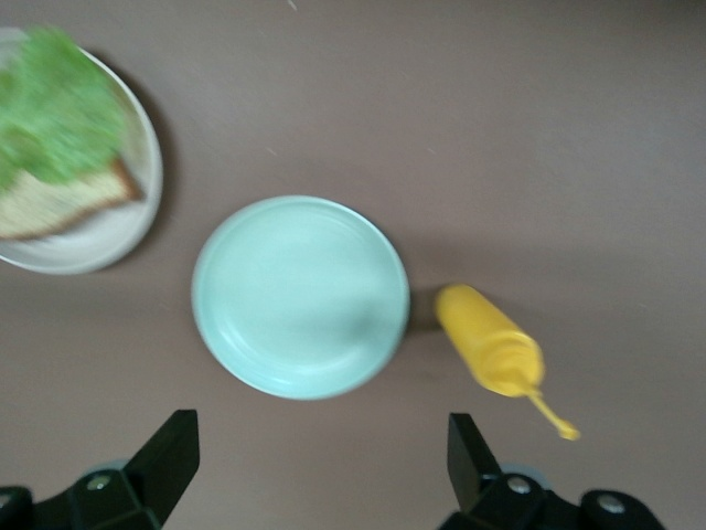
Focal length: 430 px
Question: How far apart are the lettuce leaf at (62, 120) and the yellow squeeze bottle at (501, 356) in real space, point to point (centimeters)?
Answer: 38.6 centimeters or so.

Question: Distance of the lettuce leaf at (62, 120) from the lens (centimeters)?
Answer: The lettuce leaf at (62, 120) sits about 34.4 centimeters away.

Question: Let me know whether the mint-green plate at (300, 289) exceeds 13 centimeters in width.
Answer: yes

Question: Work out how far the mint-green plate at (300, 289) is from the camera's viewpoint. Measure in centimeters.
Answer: Its depth is about 41.9 centimeters.

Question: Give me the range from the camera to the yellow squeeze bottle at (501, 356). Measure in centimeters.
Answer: Approximately 28.7 centimeters.

